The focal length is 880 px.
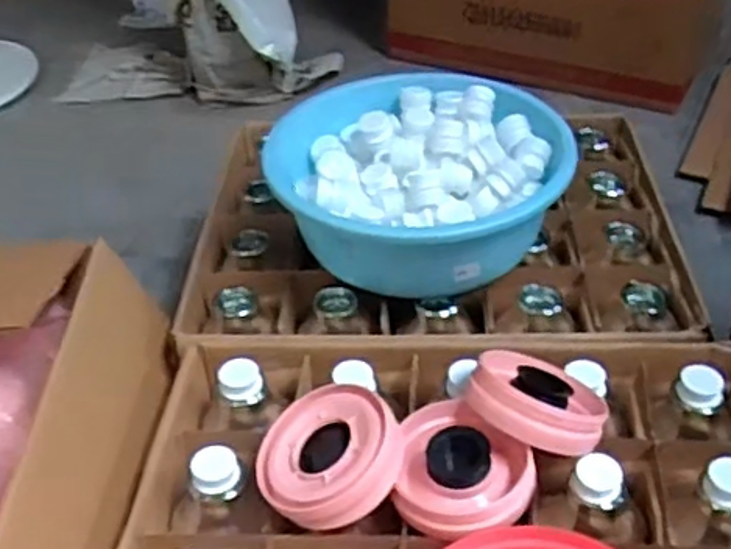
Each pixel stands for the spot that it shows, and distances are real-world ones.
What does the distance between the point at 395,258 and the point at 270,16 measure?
3.357 feet

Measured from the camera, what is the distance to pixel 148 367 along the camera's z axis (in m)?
1.02

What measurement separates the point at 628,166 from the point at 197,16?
1009 millimetres

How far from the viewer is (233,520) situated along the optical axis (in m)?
0.86

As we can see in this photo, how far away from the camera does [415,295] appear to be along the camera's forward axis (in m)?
1.04

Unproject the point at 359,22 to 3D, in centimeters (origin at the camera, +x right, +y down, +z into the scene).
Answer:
(-1.4, -59.0, 206.9)

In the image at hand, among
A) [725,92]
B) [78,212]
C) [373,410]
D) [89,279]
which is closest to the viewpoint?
[373,410]

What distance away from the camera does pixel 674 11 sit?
71.48 inches

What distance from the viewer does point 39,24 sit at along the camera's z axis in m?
2.39

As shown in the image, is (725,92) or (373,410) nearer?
(373,410)

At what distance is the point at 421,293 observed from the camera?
1.04 m

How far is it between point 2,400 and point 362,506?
1.228ft

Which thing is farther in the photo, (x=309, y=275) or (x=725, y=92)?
(x=725, y=92)

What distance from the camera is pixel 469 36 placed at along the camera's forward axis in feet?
6.62

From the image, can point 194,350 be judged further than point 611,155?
No

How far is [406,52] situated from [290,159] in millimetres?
1046

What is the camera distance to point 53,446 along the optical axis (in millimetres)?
807

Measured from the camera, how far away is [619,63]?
6.263 feet

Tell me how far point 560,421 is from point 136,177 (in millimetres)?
1016

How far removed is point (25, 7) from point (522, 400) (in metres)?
2.11

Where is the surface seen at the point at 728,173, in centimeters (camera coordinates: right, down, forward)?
(68.9, -19.1, 165.1)

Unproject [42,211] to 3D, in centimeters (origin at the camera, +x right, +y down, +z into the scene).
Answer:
(-58.1, -11.4, 161.3)

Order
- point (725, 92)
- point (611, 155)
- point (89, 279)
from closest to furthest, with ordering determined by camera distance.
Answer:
point (89, 279)
point (611, 155)
point (725, 92)
